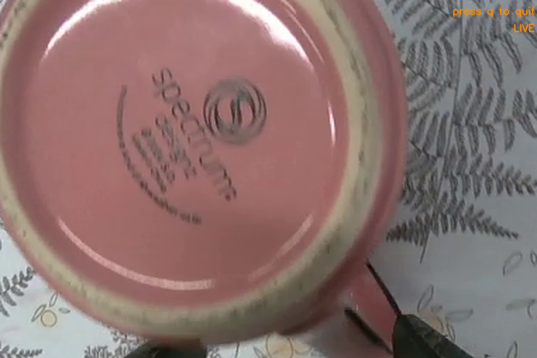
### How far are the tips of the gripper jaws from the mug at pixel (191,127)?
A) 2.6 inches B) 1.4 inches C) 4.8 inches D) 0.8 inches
A

